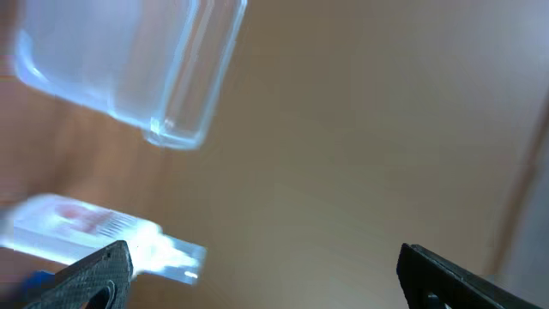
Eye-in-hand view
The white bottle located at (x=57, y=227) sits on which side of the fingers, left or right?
left
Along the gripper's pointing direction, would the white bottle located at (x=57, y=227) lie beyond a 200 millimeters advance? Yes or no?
no
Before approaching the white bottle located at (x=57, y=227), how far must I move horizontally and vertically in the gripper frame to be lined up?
left: 155 millimeters, down: 60 millimeters
